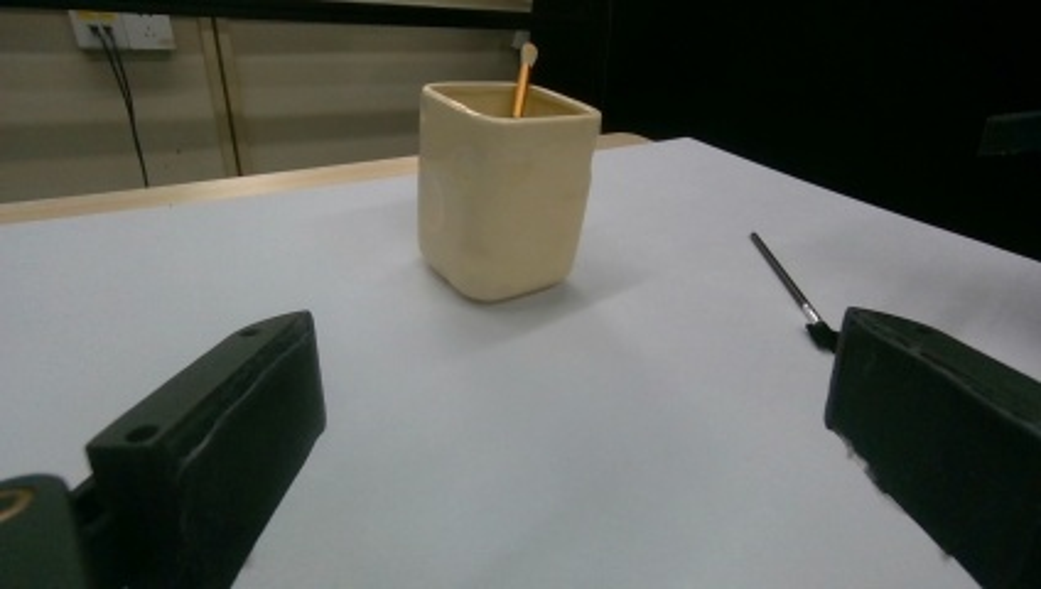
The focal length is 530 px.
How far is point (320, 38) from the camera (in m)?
1.375
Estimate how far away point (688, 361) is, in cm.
29.4
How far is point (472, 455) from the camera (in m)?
0.221
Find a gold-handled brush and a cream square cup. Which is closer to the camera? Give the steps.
Gold-handled brush: pixel (529, 52), depth ≈ 33.0 cm
Cream square cup: pixel (504, 165), depth ≈ 26.4 cm
Compare the depths: 26.4 < 33.0
Answer: cream square cup
